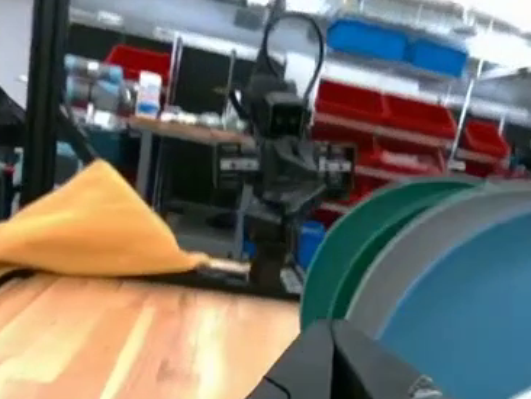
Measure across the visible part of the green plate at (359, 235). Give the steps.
Actual span ≈ 16.0 cm
Edges: (300, 308), (433, 179)
Span in the image = √((433 − 300)² + (308 − 179)²) = 185 px
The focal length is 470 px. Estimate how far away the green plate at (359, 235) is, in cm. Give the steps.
Distance from the camera = focal length × actual span ÷ span in the image = 470 × 16.0 ÷ 185 = 40.6 cm
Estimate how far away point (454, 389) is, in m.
0.240
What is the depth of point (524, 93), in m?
4.688
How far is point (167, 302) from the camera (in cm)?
66.5
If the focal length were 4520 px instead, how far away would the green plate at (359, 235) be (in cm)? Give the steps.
Distance from the camera = focal length × actual span ÷ span in the image = 4520 × 16.0 ÷ 185 = 390.9 cm
